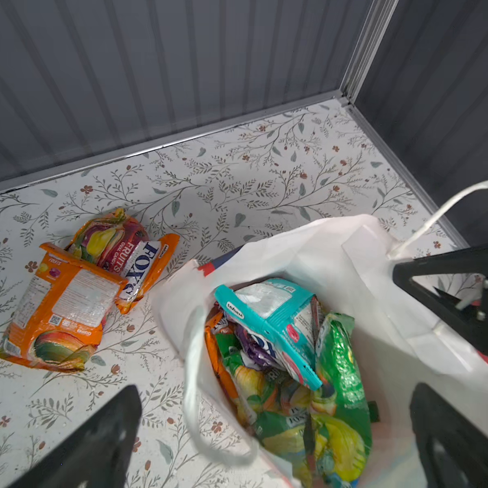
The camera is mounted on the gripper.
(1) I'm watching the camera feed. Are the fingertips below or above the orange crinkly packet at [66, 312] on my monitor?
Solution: below
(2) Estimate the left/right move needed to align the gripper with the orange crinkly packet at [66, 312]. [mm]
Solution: left 268 millimeters
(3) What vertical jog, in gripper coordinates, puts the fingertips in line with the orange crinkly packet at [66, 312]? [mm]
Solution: down 145 millimeters
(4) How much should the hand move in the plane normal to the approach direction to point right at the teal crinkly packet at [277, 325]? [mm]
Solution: right 5 millimeters, down 90 millimeters
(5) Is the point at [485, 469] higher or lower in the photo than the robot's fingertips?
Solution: lower
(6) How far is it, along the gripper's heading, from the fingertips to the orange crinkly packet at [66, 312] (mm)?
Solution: ~223 millimeters
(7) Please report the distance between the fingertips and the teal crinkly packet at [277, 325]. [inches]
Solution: ~6.4 inches
